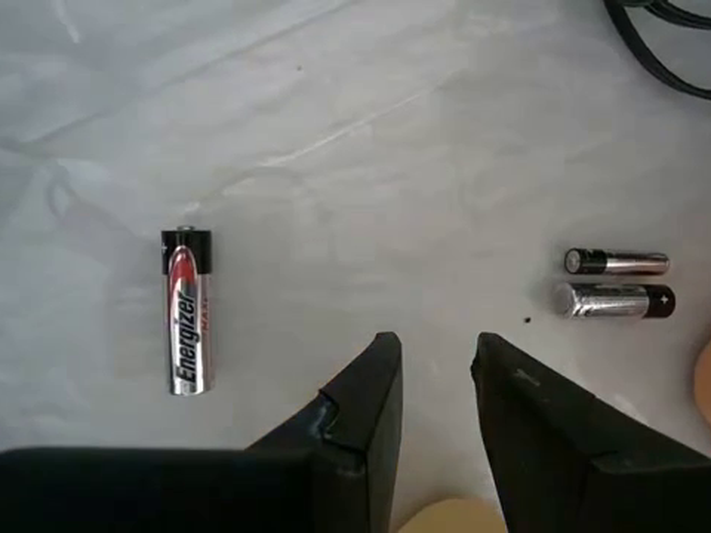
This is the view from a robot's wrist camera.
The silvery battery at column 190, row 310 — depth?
From the lens, the silvery battery at column 190, row 310 is about 15.1 centimeters away.
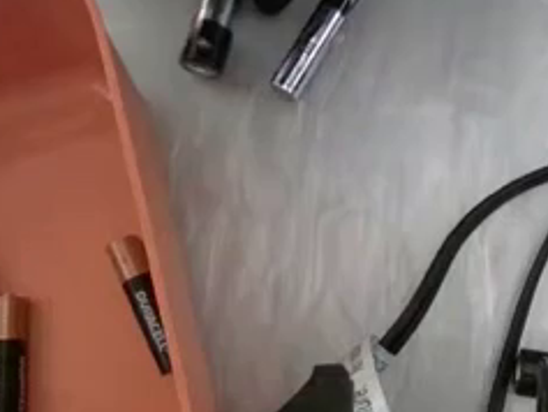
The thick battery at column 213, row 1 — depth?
From the lens, the thick battery at column 213, row 1 is about 25.7 centimeters away.
